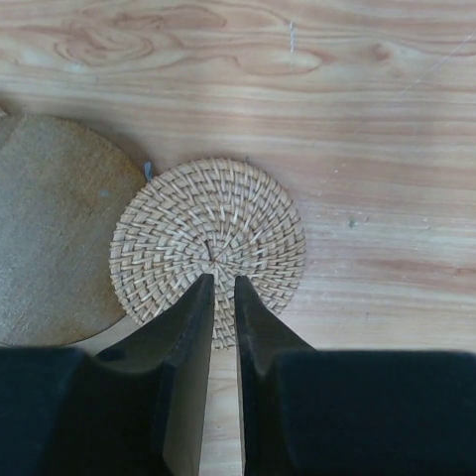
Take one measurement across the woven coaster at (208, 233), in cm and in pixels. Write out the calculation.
Actual size ≈ 9.8 cm
Edges: (119, 220), (300, 278)
Size in the image = sqrt((300 - 119)^2 + (278 - 220)^2) = 190 px
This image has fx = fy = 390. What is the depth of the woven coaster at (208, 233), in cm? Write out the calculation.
Depth = focal length * actual size / size in the image = 390 * 9.8 / 190 = 20.1 cm
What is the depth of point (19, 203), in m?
0.170
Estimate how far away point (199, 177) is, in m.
0.183
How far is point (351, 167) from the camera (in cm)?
20.4
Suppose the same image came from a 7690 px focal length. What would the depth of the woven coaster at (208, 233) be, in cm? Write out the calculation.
Depth = focal length * actual size / size in the image = 7690 * 9.8 / 190 = 396.6 cm
